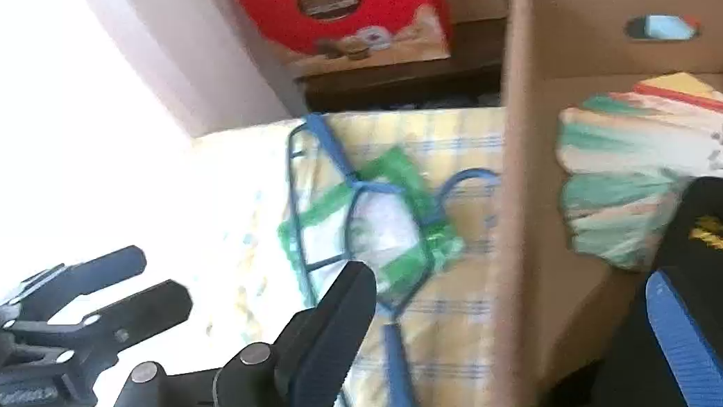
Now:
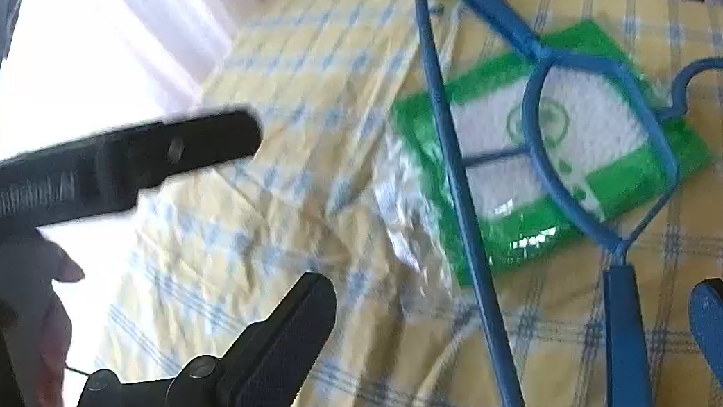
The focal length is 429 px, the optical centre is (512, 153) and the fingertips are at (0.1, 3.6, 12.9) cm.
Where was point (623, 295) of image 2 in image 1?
[392, 343]
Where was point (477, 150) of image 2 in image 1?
[320, 257]
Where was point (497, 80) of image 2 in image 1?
[333, 206]
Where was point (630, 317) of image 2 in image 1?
[397, 356]
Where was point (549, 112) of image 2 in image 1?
[358, 228]
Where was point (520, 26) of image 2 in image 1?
[345, 163]
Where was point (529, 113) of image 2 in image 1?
[344, 231]
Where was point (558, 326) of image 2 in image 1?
[372, 361]
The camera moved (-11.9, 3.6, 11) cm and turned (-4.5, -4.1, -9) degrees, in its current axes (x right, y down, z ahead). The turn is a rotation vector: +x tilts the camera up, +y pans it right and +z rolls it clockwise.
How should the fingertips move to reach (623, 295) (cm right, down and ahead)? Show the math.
In image 1: (392, 343)
Lens distortion: too large to triangulate
Depth: about 15.6 cm
Right of the camera: about 4.3 cm
Down from the camera: about 5.5 cm
Offset = (right, down, depth) - fingertips = (4.3, 5.5, 15.6) - (0.1, 3.6, 12.9) = (4.2, 1.9, 2.7) cm
Between the fingers? no
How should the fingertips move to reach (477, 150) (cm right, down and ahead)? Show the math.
In image 1: (320, 257)
Lens distortion: too large to triangulate
Depth: about 21.0 cm
Right of the camera = (x - centre x) * depth / focal length = (477 - 512) * 21.0 / 429 = -1.7 cm
Down from the camera = (y - centre y) * depth / focal length = (150 - 153) * 21.0 / 429 = -0.1 cm
Offset = (right, down, depth) - fingertips = (-1.7, -0.1, 21.0) - (0.1, 3.6, 12.9) = (-1.8, -3.7, 8.1) cm
Between the fingers? no
